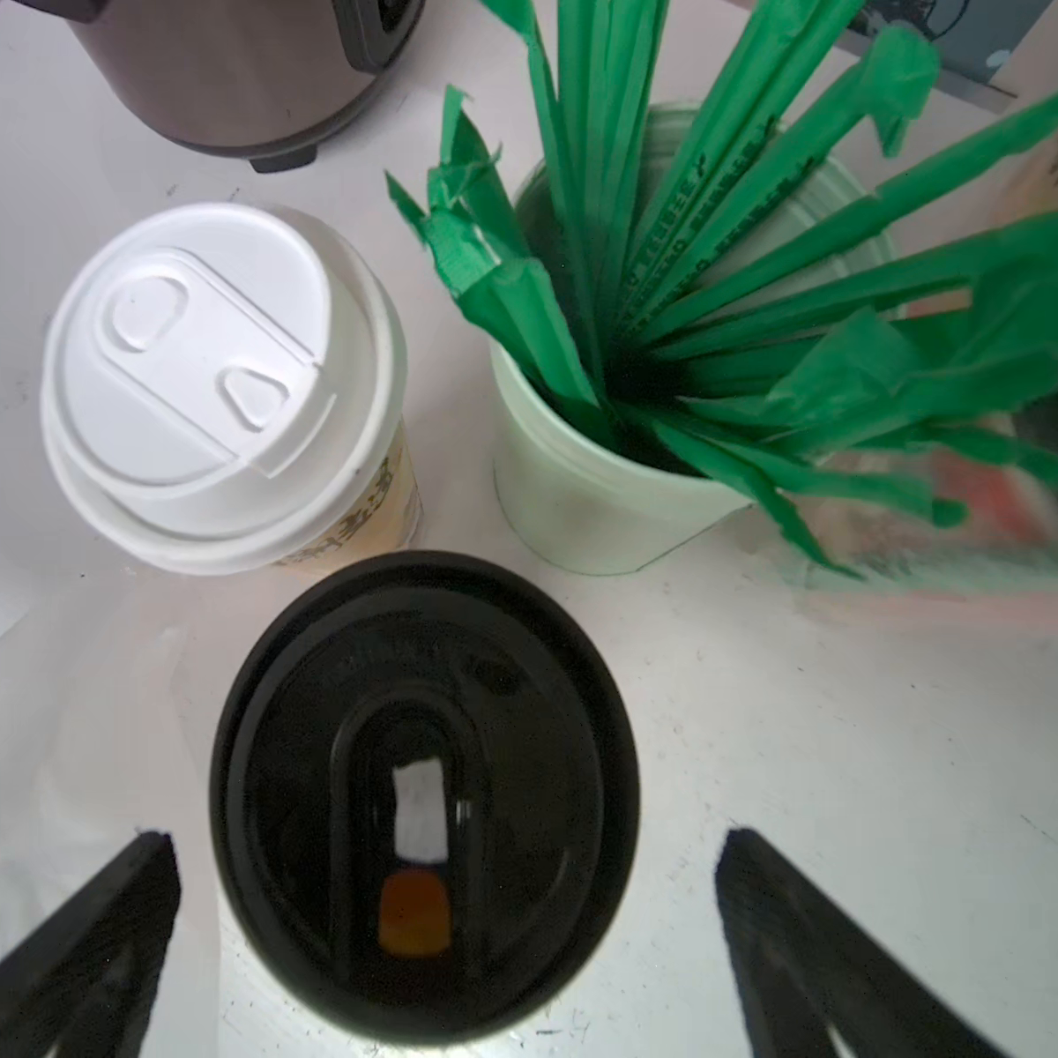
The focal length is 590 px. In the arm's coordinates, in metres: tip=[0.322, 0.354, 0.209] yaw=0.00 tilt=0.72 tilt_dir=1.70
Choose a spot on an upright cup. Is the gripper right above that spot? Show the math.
Upright cup: pixel (422, 715)
Where the gripper would land: (460, 838)
Error right in the image: about -0.008 m
Error up in the image: about 0.020 m
Image right, in the arm's axes = (cos(yaw), sin(yaw)) = (cos(0.00), sin(0.00)) = (1.000, 0.000)
Image up, in the arm's axes = (-sin(yaw), cos(yaw)) = (0.000, 1.000)
Move = error right * image right + error up * image up = -0.008 * (1.000, 0.000) + 0.020 * (0.000, 1.000) = (-0.008, 0.020) m
Target = tip + move = (0.322, 0.354) + (-0.008, 0.020) = (0.314, 0.374) m
Length of the move = sqrt((-0.008)^2 + 0.020^2) = 0.022 m
Lined up (within 0.02 m)? 0.022 >= 0.02, so no
